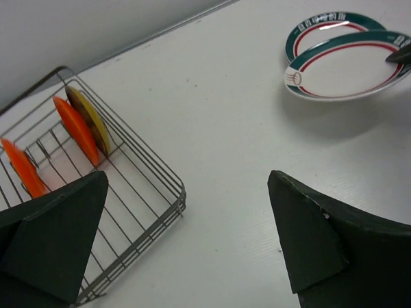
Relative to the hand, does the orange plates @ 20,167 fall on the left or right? left
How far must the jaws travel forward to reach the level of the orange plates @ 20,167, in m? 0.160
